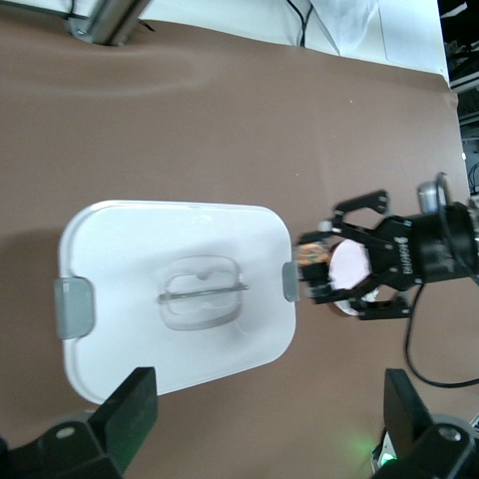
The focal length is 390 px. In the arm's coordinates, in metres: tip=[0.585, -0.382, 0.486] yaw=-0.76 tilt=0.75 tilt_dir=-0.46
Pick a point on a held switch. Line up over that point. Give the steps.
Held switch: at (317, 267)
Going straight down, the gripper lands at: (80, 332)
Offset right in the image ≈ 0.209 m
Offset up in the image ≈ 0.066 m
Image right, in the arm's axes = (cos(yaw), sin(yaw)) = (cos(-0.76), sin(-0.76)) = (0.725, -0.689)
Image up, in the arm's axes = (-sin(yaw), cos(yaw)) = (0.689, 0.725)
Move = offset right * image right + offset up * image up = 0.209 * (0.725, -0.689) + 0.066 * (0.689, 0.725) = (0.197, -0.096) m
New position = tip + move = (0.585, -0.382) + (0.197, -0.096) = (0.782, -0.478) m
Length of the move = sqrt(0.197^2 + (-0.096)^2) = 0.219 m
Lined up before the move (within 0.02 m)? 0.219 >= 0.02, so no
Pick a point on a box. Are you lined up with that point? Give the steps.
Box: at (133, 338)
Going straight down, the gripper lands at: (80, 332)
Offset right in the image ≈ 0.057 m
Offset up in the image ≈ -0.012 m
Image right, in the arm's axes = (cos(yaw), sin(yaw)) = (cos(-0.76), sin(-0.76)) = (0.725, -0.689)
Image up, in the arm's axes = (-sin(yaw), cos(yaw)) = (0.689, 0.725)
Move = offset right * image right + offset up * image up = 0.057 * (0.725, -0.689) + (-0.012) * (0.689, 0.725) = (0.033, -0.048) m
New position = tip + move = (0.585, -0.382) + (0.033, -0.048) = (0.618, -0.430) m
Length of the move = sqrt(0.033^2 + (-0.048)^2) = 0.058 m
Lined up (within 0.02 m)? 0.058 >= 0.02, so no
